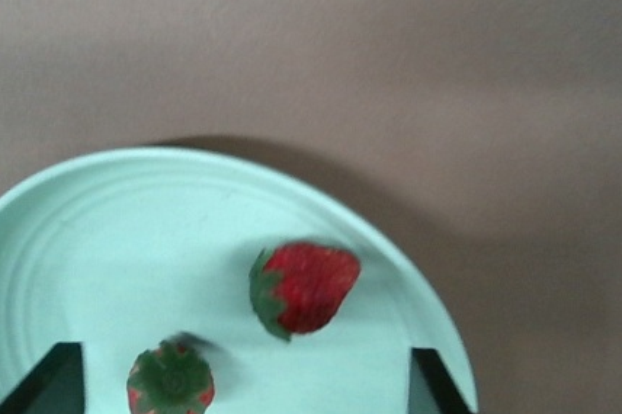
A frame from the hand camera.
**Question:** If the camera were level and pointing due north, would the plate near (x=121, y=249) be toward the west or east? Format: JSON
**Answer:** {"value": "west"}

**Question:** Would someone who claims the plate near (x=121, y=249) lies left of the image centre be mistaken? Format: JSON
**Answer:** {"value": "no"}

